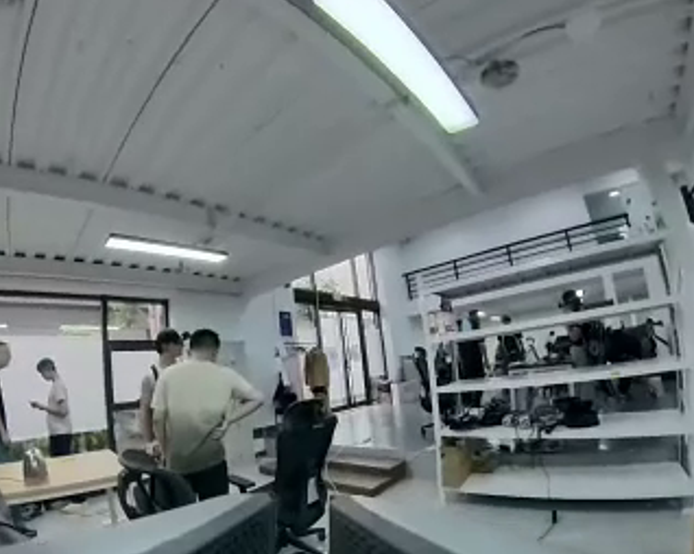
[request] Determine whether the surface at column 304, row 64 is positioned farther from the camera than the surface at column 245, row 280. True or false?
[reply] false
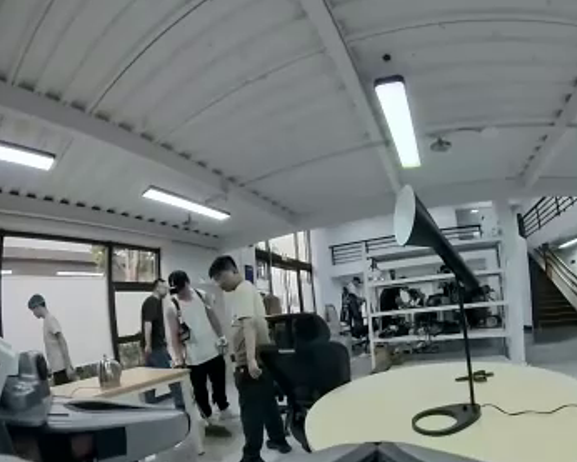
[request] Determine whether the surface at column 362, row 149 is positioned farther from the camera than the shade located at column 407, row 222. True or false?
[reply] true
